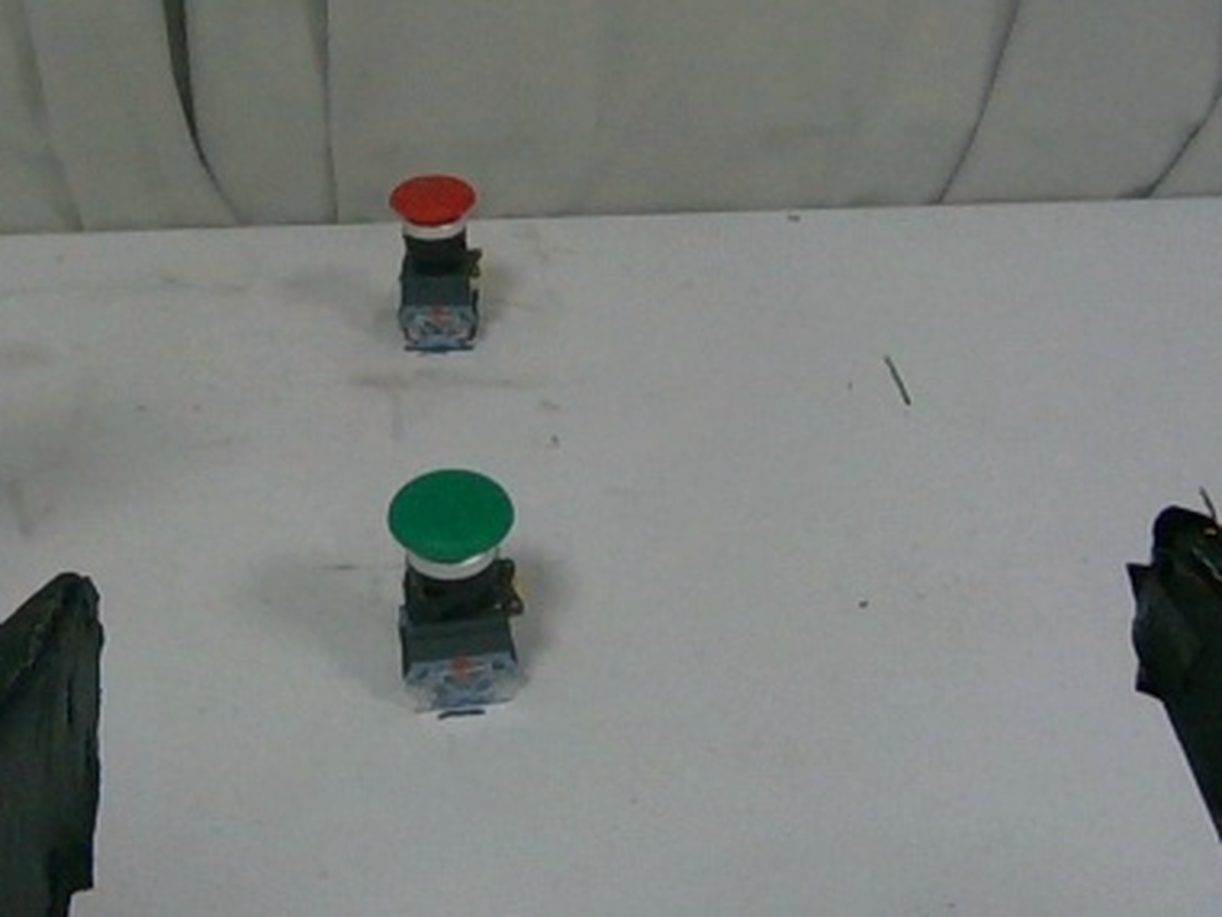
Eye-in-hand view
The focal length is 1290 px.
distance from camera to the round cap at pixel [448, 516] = 38.8 cm
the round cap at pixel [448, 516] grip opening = 3.7 cm
